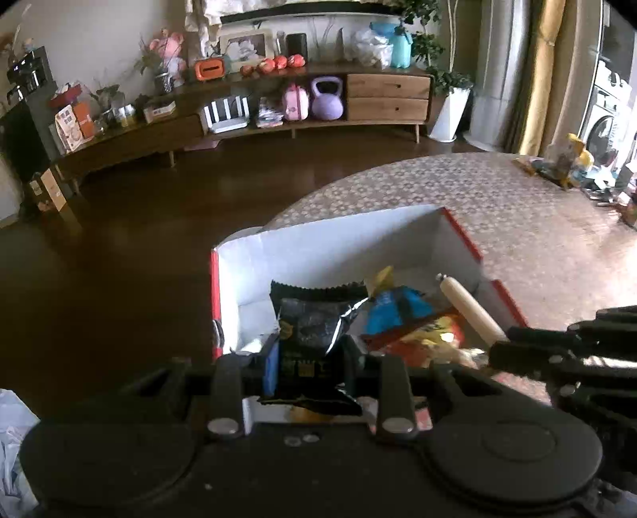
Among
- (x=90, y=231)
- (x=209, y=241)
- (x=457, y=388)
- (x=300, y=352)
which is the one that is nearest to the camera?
(x=457, y=388)

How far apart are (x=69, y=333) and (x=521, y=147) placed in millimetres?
2698

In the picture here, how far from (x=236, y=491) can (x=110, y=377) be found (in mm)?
1153

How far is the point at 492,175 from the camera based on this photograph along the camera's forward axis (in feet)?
1.912

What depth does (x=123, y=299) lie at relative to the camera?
1.075m

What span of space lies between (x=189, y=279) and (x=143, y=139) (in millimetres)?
1065

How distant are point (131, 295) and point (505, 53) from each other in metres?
2.374

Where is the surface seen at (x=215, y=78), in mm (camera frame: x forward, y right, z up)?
(1398, -564, 1128)

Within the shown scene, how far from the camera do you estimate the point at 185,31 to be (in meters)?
1.209

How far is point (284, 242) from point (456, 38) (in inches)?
76.85

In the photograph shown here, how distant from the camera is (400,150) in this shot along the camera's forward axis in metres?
1.639

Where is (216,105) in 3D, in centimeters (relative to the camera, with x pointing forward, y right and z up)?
(154.6, -58.7, 101.8)

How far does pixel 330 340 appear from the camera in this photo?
14.1 cm

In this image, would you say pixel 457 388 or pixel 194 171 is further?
pixel 194 171

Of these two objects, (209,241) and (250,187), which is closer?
(209,241)

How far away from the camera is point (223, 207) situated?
1.392 m

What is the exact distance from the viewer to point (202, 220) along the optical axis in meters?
1.345

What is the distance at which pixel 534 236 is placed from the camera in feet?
1.475

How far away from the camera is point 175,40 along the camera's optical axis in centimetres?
123.8

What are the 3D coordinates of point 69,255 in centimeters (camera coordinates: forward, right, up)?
(127.1, -137.9, 9.3)

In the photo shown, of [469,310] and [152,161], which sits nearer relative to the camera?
[469,310]

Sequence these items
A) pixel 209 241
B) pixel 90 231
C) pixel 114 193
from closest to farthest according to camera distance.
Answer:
pixel 209 241 < pixel 90 231 < pixel 114 193

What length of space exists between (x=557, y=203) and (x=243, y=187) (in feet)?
4.530
